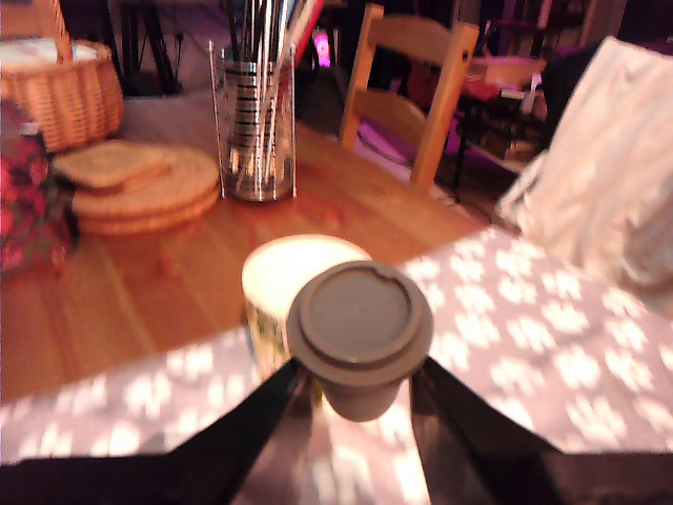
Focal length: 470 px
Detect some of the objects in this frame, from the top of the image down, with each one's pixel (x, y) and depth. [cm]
1. wooden chair: [425, 39], 77.8 cm
2. metal straw: [266, 48], 48.5 cm
3. wicker basket: [75, 102], 61.9 cm
4. glass utensil holder: [255, 118], 50.6 cm
5. white cloth bag: [599, 200], 57.9 cm
6. red floral container: [34, 228], 40.9 cm
7. paw print tablecloth: [577, 362], 34.0 cm

